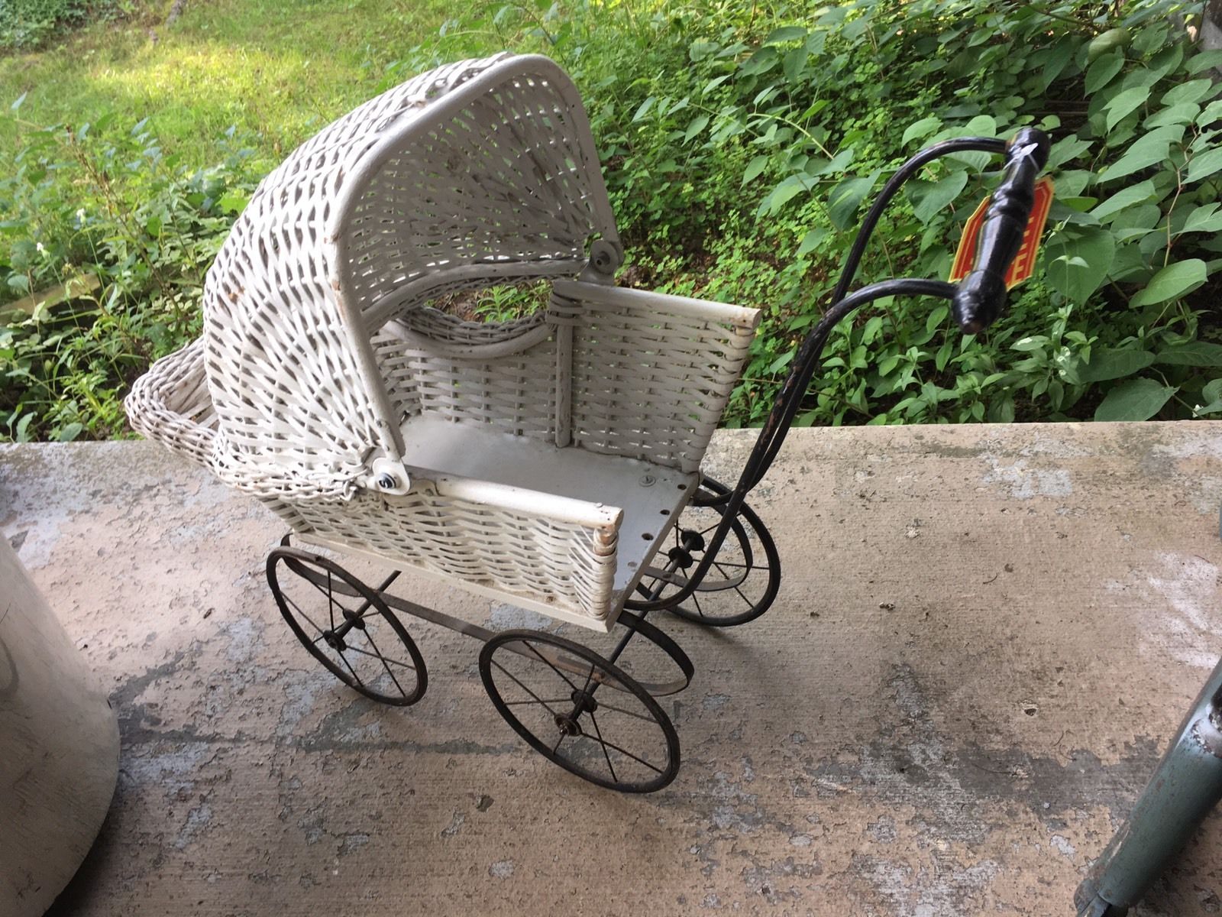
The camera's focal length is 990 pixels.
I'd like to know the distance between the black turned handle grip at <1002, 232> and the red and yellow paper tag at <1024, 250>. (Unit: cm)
6.4 centimetres

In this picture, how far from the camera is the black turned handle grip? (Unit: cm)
77.3 centimetres

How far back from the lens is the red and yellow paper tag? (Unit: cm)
82.4 centimetres

